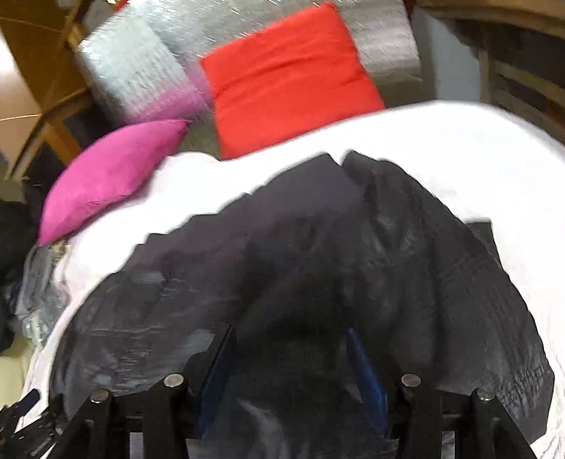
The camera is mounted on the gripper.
depth at pixel (x=118, y=254): 44cm.
pixel (x=496, y=321)-pixel (x=105, y=102) closer to camera: Pixel (x=496, y=321).
pixel (x=331, y=137) distance from lens: 43cm.
pixel (x=393, y=308) depth from viewpoint: 13cm.
depth of pixel (x=442, y=129): 33cm.
depth at pixel (x=294, y=32): 52cm.
